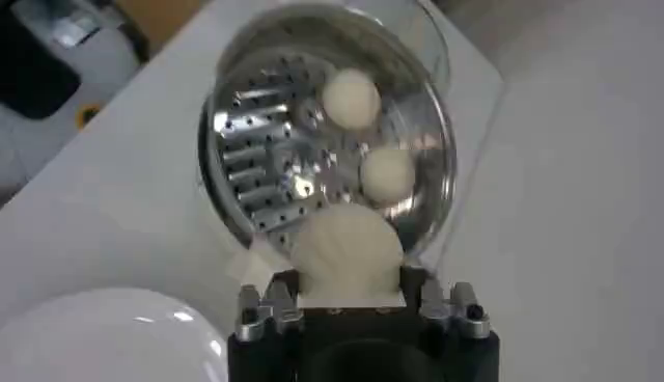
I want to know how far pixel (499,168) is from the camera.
about 67.6 centimeters
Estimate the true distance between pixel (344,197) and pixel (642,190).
about 37.6 centimeters
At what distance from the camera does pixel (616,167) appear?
about 46.5 centimeters
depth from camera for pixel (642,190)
about 42.1 centimeters
